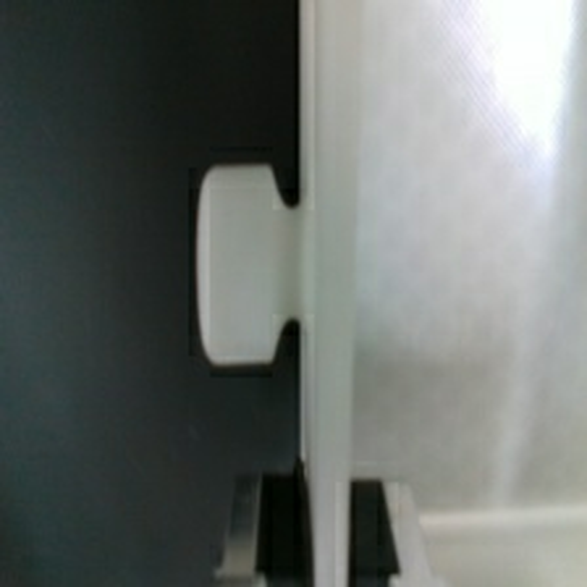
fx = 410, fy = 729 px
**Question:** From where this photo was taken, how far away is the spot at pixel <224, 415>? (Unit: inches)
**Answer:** About 5.0 in

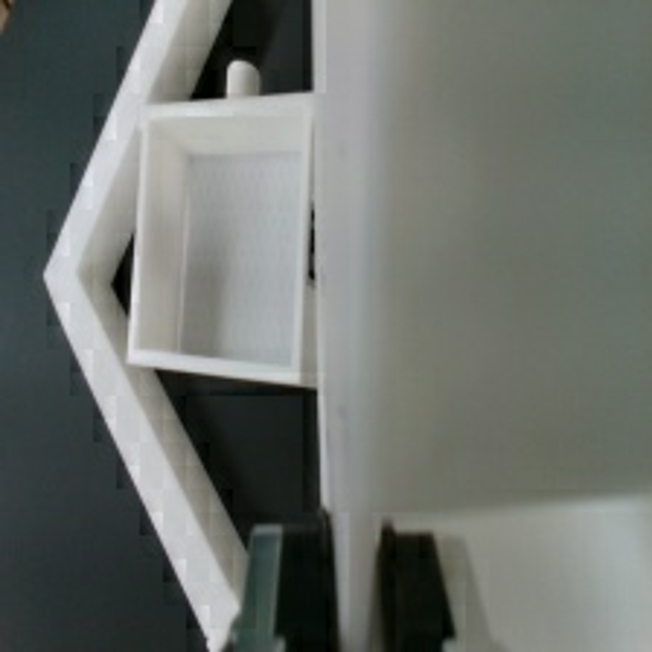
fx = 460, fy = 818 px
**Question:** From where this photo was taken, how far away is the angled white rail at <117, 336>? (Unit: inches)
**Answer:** About 11.2 in

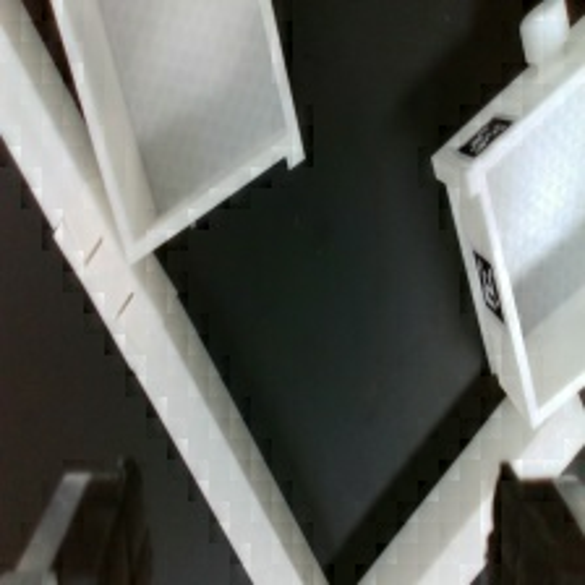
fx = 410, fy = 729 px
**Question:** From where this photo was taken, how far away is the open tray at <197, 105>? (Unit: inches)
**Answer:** About 8.5 in

